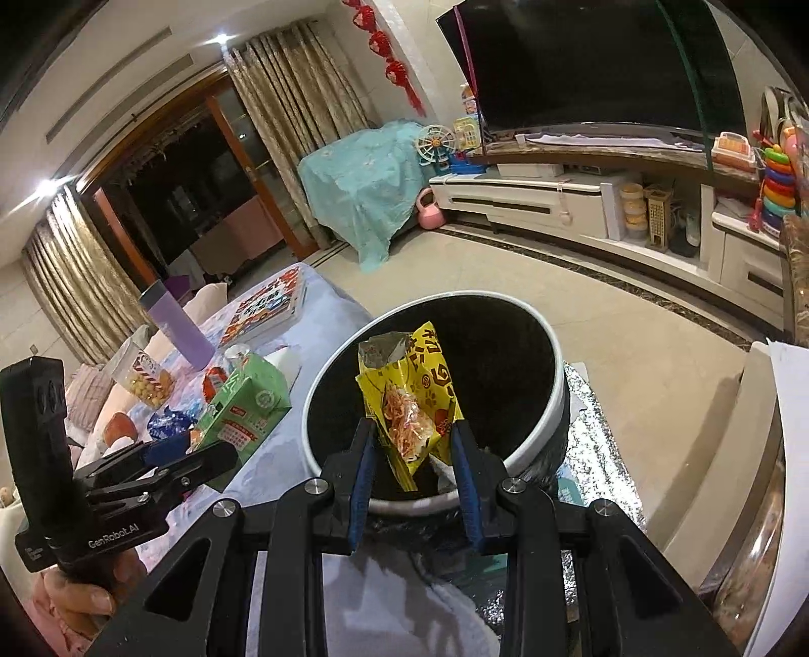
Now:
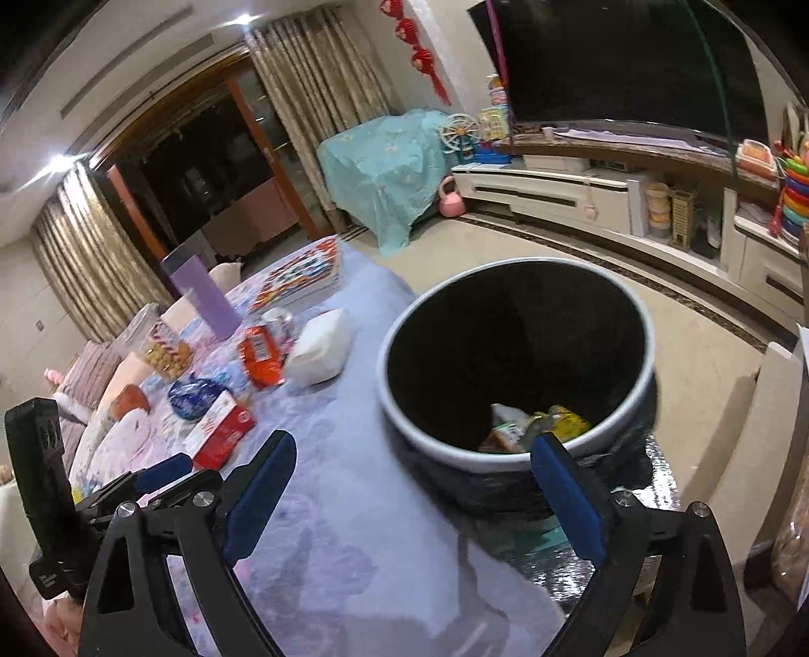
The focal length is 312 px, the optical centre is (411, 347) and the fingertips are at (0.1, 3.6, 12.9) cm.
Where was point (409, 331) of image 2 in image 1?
[336, 375]
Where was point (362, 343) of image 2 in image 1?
[305, 381]
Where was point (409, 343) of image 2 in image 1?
[335, 387]
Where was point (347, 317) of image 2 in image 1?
[294, 354]
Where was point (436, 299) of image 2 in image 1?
[364, 340]
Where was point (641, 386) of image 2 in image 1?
[548, 415]
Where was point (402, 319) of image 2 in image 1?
[330, 362]
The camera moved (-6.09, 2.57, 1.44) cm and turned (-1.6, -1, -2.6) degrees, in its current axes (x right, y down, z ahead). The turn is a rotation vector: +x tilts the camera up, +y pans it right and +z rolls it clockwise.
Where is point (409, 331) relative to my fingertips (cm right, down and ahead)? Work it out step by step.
Same point in image 1: (336, 375)
Lens distortion: small
With the camera's turn undone = (336, 375) rotated by (1.6, 1, 2.6) degrees = (341, 363)
Shift in x = 341 - 409 = -68 px
Pixels from centre = 341 - 411 = -70 px
Depth = (focal length * move right - pixels from centre * move ahead) / shift = (312 * (-6.09) - (-70) * 1.44) / (-68) = (-1900.08 - (-100.8)) / (-68) = -1799.28 / (-68) = 26.5 cm
Right of the camera = (x - centre x) * depth / focal length = (409 - 411) * 26.5 / 312 = -0.2 cm
Down from the camera = (y - centre y) * depth / focal length = (331 - 347) * 26.5 / 312 = -1.4 cm
From the fingertips = (right, down, depth) - fingertips = (-0.2, -1.4, 26.5) - (0.1, 3.6, 12.9) = (-0.3, -5.0, 13.6) cm
Between the fingers? no
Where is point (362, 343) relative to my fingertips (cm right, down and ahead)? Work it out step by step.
Same point in image 1: (305, 381)
Lens distortion: too large to triangulate
Estimated depth ~ 30.3 cm
Right of the camera = (x - centre x) * depth / focal length = (362 - 411) * 30.3 / 312 = -4.8 cm
Down from the camera = (y - centre y) * depth / focal length = (343 - 347) * 30.3 / 312 = -0.4 cm
From the fingertips = (right, down, depth) - fingertips = (-4.8, -0.4, 30.3) - (0.1, 3.6, 12.9) = (-4.9, -4.0, 17.4) cm
Between the fingers? no
